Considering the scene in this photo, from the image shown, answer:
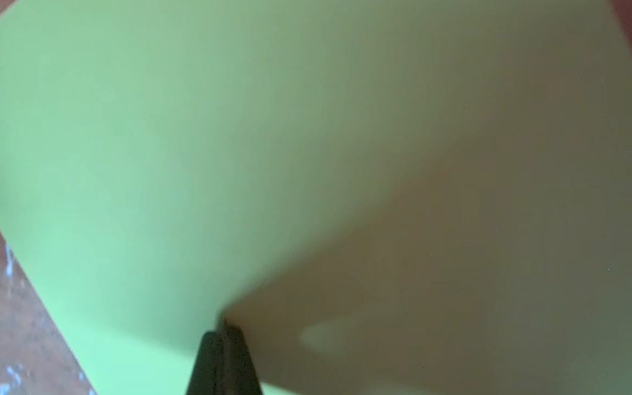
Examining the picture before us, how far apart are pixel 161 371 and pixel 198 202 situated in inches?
1.98

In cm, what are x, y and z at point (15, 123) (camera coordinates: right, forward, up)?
(-8.1, 8.2, 1.8)

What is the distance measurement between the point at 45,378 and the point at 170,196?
76 mm

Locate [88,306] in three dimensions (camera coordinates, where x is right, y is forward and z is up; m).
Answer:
(-0.066, 0.099, -0.030)

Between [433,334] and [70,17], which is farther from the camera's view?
[433,334]

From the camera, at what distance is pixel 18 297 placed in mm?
99

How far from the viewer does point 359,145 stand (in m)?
0.085

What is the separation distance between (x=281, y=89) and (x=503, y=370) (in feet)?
0.254

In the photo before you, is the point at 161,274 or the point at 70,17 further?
the point at 161,274

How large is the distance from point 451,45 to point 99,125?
0.082 meters

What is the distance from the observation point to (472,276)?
0.095 metres

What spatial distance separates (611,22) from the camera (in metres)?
0.079

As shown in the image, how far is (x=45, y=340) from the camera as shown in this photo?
0.103 meters

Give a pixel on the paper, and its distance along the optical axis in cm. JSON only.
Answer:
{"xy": [220, 106], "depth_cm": 8.2}

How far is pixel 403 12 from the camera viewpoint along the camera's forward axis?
0.252 ft

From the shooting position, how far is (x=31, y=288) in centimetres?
9.8

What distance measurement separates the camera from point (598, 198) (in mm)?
89

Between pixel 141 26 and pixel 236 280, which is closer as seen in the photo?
pixel 141 26
